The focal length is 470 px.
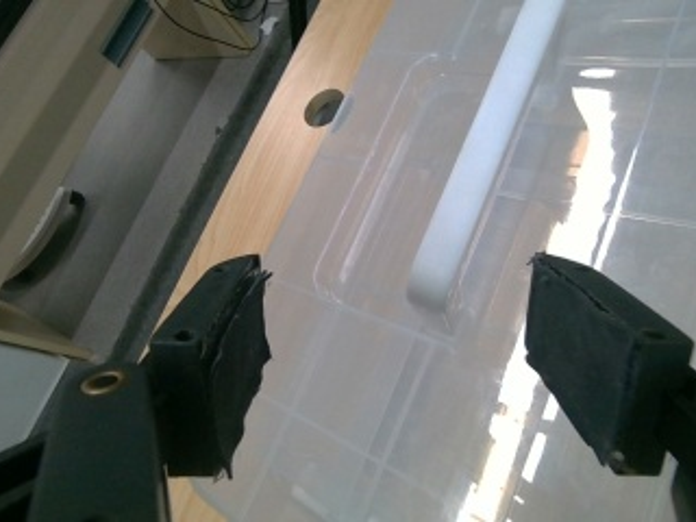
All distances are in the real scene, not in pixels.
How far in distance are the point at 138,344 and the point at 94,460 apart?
56.78 inches

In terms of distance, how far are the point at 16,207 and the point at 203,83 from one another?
2.613 feet

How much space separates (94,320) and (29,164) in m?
0.519

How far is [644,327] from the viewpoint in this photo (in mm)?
72

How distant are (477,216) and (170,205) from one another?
1.541 metres

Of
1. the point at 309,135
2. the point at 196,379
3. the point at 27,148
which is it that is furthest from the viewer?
the point at 27,148

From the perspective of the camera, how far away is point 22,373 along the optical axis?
1.266m

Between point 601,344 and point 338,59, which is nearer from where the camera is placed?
point 601,344

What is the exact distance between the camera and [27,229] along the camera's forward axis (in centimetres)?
122.3

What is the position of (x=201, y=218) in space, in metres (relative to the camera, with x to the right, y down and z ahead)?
(-0.449, -0.130, 1.445)

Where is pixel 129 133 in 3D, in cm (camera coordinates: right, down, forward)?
(-84.3, -49.1, 181.5)

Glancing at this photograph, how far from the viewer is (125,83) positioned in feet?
6.511

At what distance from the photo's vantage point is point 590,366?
3.21 inches

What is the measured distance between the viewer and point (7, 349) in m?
1.221

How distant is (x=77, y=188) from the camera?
183.4cm

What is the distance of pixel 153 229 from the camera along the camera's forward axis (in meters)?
1.523

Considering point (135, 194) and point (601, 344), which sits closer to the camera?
point (601, 344)
